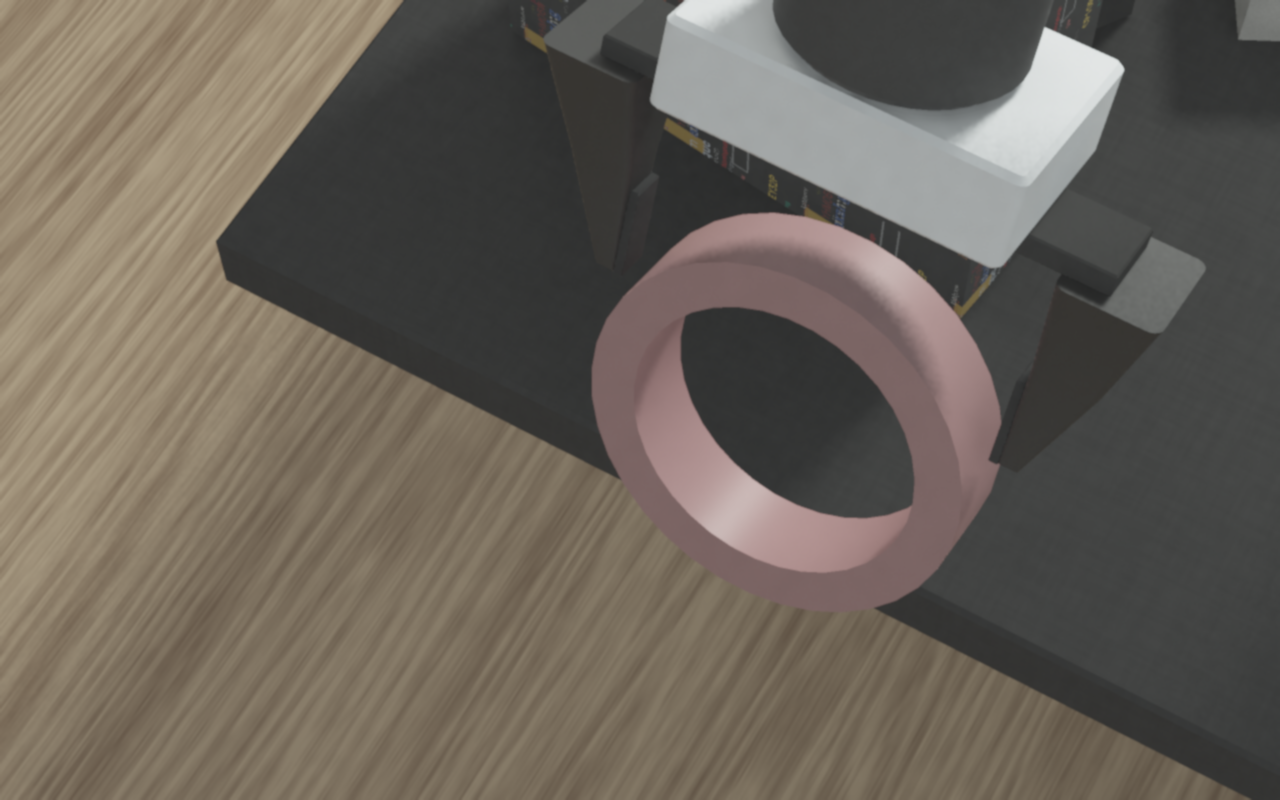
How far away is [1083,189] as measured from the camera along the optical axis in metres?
0.930

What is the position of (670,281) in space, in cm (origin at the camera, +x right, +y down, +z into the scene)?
(0.7, -2.8, 61.5)

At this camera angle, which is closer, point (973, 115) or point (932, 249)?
point (973, 115)

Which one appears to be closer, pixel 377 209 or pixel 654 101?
pixel 654 101

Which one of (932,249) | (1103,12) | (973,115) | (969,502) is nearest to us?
(973,115)

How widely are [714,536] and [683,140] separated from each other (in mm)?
313

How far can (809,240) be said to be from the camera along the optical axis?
60.8cm

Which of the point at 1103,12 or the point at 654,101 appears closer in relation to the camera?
the point at 654,101

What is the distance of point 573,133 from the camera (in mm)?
609

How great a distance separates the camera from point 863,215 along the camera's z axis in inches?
35.21

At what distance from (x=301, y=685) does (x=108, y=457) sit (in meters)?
0.211

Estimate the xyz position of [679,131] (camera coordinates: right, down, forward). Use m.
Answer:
(0.014, -0.097, 0.937)

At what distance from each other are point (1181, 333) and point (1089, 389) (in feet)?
1.106

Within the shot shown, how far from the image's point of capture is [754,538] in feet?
2.153

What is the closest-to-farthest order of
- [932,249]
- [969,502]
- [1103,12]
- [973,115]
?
[973,115]
[969,502]
[932,249]
[1103,12]

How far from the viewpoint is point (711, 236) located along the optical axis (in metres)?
0.621

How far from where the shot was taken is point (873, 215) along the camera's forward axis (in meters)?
0.890

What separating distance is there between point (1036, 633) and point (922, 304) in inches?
10.52

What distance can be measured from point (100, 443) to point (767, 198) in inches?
34.39

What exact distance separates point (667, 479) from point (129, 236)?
3.896 feet

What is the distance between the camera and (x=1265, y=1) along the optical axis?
0.942 meters

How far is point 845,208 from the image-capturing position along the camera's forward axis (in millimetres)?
899

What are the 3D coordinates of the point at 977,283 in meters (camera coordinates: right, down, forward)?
(0.116, -0.040, 0.894)
